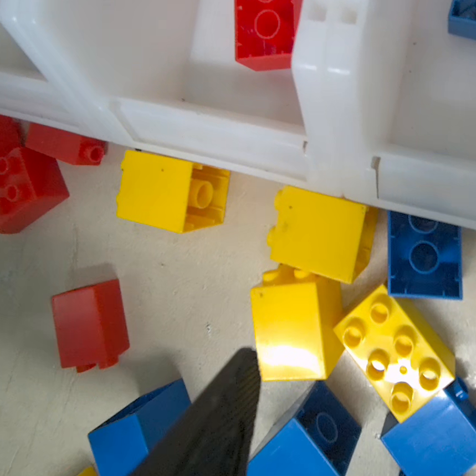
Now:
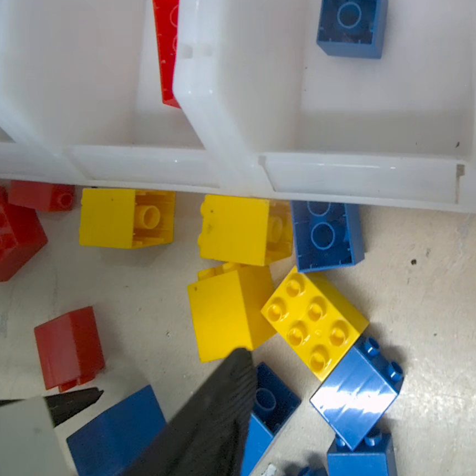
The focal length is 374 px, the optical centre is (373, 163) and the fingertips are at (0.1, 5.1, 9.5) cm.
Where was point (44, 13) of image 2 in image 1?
out of view
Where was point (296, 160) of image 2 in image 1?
[420, 170]
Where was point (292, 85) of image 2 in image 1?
[401, 64]
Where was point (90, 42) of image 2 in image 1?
out of view
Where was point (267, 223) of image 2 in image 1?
[361, 233]
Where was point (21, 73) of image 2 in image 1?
out of view
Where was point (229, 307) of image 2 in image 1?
[301, 322]
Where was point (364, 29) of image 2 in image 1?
out of view
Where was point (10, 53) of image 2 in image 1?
out of view
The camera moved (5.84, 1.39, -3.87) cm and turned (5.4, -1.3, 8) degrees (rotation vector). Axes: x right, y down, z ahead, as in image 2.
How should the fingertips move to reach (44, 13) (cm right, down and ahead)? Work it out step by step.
Same point in image 1: out of view, so can't triangulate
Estimated depth: about 19.8 cm
Right of the camera: about -17.5 cm
Down from the camera: about -7.4 cm
From the fingertips = (right, down, depth) - fingertips = (-17.5, -7.4, 19.8) - (0.1, 5.1, 9.5) = (-17.6, -12.5, 10.3) cm
Would closing now pinch that exact spot? no
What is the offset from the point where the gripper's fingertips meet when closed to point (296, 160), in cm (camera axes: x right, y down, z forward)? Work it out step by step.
Same point in image 1: (420, 170)
Lens distortion: small
With the camera's turn undone = (420, 170) rotated by (-5.4, 1.3, -8) degrees = (432, 198)
Disparity in x = 432 - 296 = 136 px
Pixels from centre = 432 - 373 = 59 px
Depth = (focal length * move right - pixels from centre * move ahead) / disparity = (374 * 5.84 - 59 * (-3.87)) / 136 = (2184.16 - (-228.33)) / 136 = 2412.49 / 136 = 17.7 cm
Right of the camera = (x - centre x) * depth / focal length = (296 - 373) * 17.7 / 374 = -3.6 cm
Down from the camera = (y - centre y) * depth / focal length = (160 - 163) * 17.7 / 374 = -0.1 cm
From the fingertips = (right, down, depth) - fingertips = (-3.6, -0.1, 17.7) - (0.1, 5.1, 9.5) = (-3.7, -5.2, 8.2) cm
Would closing now pinch that exact spot? no
